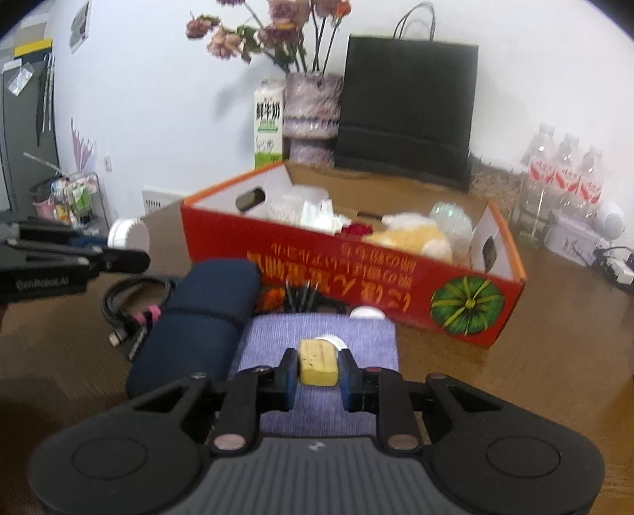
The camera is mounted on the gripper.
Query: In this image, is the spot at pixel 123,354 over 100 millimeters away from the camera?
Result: Yep
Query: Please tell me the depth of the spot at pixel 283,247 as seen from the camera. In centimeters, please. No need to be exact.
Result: It's roughly 25 centimeters from the lens.
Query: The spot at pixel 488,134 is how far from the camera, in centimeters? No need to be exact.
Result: That's 48 centimeters.
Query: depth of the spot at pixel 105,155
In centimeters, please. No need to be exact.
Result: The depth is 118 centimeters.
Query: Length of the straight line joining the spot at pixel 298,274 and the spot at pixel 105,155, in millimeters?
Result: Looks like 1627 millimeters.
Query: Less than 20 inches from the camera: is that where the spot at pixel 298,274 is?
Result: Yep
